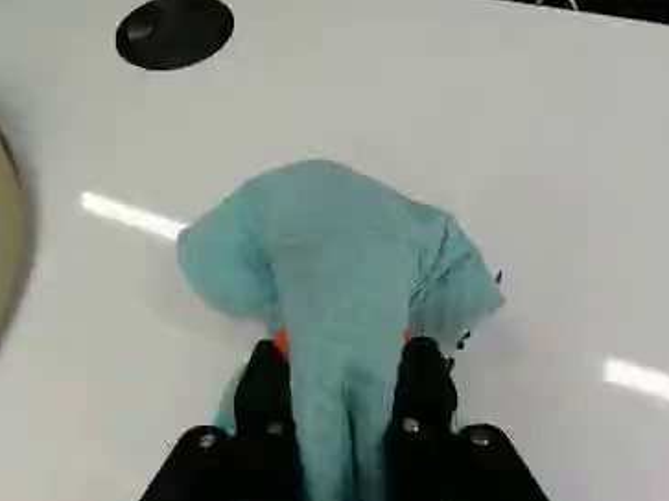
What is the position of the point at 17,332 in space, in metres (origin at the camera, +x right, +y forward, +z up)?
(-0.155, 0.216, -0.040)

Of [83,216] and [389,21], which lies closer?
[83,216]

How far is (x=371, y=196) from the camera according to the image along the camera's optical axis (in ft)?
0.563

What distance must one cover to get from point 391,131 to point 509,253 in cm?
10.1

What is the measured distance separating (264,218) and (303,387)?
2.77 inches

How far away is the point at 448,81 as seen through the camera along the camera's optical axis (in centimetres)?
28.5

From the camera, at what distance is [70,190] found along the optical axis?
258 millimetres

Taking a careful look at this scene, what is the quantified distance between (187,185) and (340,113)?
0.339ft

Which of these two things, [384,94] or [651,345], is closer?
[651,345]

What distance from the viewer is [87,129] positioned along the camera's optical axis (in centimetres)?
28.0

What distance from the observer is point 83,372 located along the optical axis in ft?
0.673

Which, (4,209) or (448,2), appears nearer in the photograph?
(4,209)

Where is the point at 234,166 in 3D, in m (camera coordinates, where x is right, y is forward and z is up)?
(-0.058, 0.260, 0.049)

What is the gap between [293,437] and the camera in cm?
12.9

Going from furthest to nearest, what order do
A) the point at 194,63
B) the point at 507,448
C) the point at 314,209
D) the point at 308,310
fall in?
1. the point at 194,63
2. the point at 314,209
3. the point at 308,310
4. the point at 507,448

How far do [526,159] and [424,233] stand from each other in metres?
0.117

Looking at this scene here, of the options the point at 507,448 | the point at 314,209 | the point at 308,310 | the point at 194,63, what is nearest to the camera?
the point at 507,448

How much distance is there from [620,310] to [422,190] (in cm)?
11.3

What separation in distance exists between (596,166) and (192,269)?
0.225 m

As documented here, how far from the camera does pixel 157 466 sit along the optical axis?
18.4 centimetres

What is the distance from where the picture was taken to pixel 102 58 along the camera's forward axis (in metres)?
0.314

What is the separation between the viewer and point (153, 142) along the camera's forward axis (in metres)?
0.272

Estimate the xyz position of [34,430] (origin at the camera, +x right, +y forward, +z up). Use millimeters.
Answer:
(-132, 194, -79)
